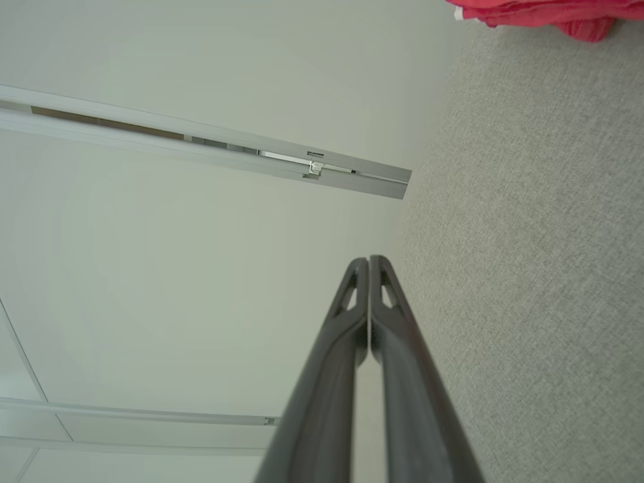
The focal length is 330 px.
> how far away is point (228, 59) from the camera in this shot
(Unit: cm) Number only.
64.1
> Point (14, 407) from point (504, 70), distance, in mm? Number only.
1712
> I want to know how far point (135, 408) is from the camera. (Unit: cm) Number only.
124.0
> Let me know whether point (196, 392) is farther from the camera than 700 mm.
yes
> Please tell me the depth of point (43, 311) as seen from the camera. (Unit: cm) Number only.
99.5
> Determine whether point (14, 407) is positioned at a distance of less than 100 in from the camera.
yes
